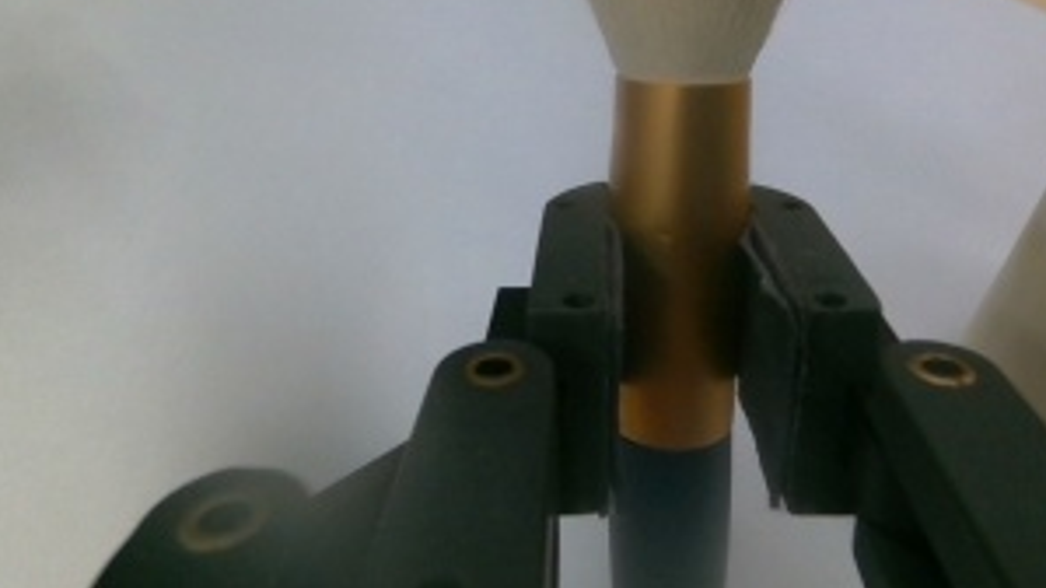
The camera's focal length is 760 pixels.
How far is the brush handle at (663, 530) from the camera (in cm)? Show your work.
True size: about 1.4 cm
Opposite edges: (610, 530), (725, 530)
Size in the image = 725 - 610 = 115 px
Depth = focal length * true size / size in the image = 760 * 1.4 / 115 = 9.3 cm
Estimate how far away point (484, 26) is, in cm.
32.9
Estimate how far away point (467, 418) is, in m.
0.057
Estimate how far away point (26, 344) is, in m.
0.254
